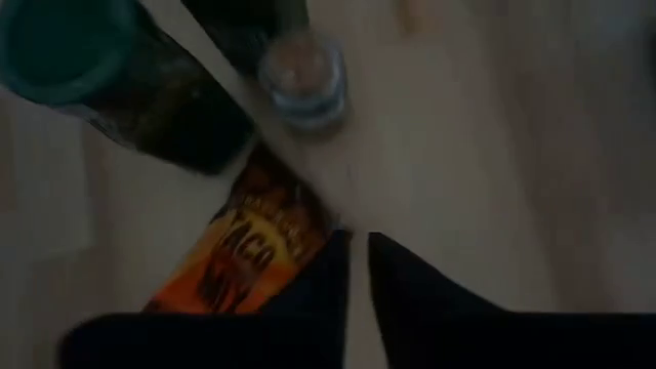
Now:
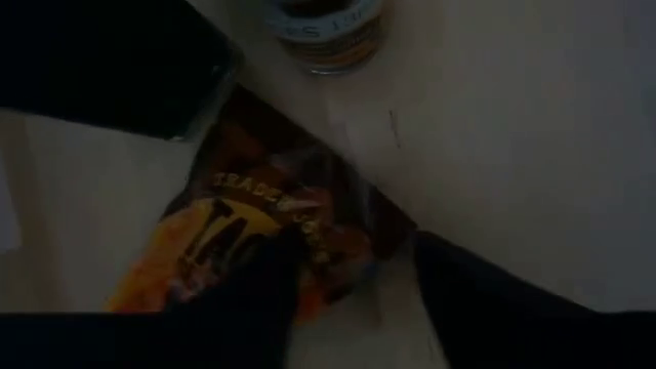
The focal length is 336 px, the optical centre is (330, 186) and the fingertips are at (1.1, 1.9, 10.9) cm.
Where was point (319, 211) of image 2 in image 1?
[299, 222]
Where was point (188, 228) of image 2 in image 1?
[222, 227]
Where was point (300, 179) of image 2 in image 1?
[290, 202]
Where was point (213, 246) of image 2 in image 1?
[232, 237]
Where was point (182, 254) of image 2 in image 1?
[218, 240]
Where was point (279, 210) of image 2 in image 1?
[275, 220]
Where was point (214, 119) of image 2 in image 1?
[245, 162]
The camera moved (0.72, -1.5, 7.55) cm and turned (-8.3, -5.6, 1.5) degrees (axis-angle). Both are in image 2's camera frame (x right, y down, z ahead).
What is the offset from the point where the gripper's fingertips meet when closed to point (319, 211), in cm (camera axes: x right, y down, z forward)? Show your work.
Match in image 1: (299, 222)
Lens distortion: small
Corrected for the turn = (299, 222) rotated by (8.3, 5.6, -1.5) degrees = (332, 173)
Disparity in y = 173 - 211 = -38 px
Pixels from centre = 173 - 186 = -13 px
Depth = (focal length · move down - pixels from centre · move ahead) / disparity = (336 · (-1.5) - (-13) · 7.55) / (-38) = (-504 - (-98.15)) / (-38) = -405.85 / (-38) = 10.7 cm
Right of the camera = (x - centre x) · depth / focal length = (319 - 330) · 10.7 / 336 = -0.4 cm
Down from the camera = (y - centre y) · depth / focal length = (211 - 186) · 10.7 / 336 = 0.8 cm
From the fingertips = (right, down, depth) - fingertips = (-0.4, 0.8, 10.7) - (1.1, 1.9, 10.9) = (-1.5, -1.1, -0.2) cm
Between the fingers? maybe
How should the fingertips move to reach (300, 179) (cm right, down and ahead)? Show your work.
Match in image 1: (290, 202)
Lens distortion: small
Corrected for the turn = (290, 202) rotated by (8.3, 5.6, -1.5) degrees = (323, 154)
Disparity in y = 154 - 179 = -25 px
Pixels from centre = 154 - 186 = -32 px
Depth = (focal length · move down - pixels from centre · move ahead) / disparity = (336 · (-1.5) - (-32) · 7.55) / (-25) = (-504 - (-241.6)) / (-25) = -262.4 / (-25) = 10.5 cm
Right of the camera = (x - centre x) · depth / focal length = (300 - 330) · 10.5 / 336 = -0.9 cm
Down from the camera = (y - centre y) · depth / focal length = (179 - 186) · 10.5 / 336 = -0.2 cm
From the fingertips = (right, down, depth) - fingertips = (-0.9, -0.2, 10.5) - (1.1, 1.9, 10.9) = (-2.0, -2.1, -0.4) cm
Between the fingers? no
